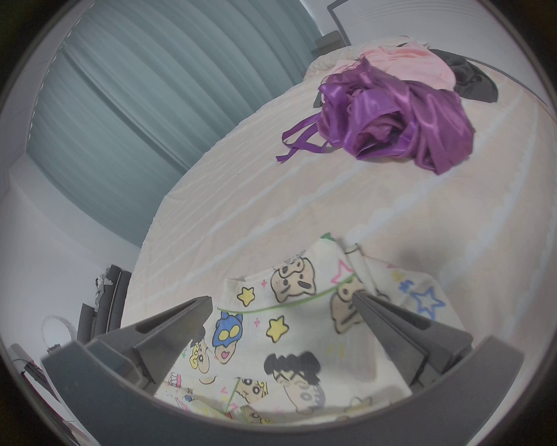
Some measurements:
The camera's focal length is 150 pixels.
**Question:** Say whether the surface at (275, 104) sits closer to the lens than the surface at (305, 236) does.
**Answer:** no

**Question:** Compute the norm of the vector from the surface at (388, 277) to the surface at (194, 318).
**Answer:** about 5.5 in

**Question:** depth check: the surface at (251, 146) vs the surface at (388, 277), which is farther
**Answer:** the surface at (251, 146)

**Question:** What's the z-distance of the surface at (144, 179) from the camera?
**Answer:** about 47.0 in

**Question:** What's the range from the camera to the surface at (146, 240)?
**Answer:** about 29.0 in

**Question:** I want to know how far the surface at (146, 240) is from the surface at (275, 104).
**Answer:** about 42.7 in

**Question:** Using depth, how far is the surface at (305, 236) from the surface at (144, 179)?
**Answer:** about 70.7 in

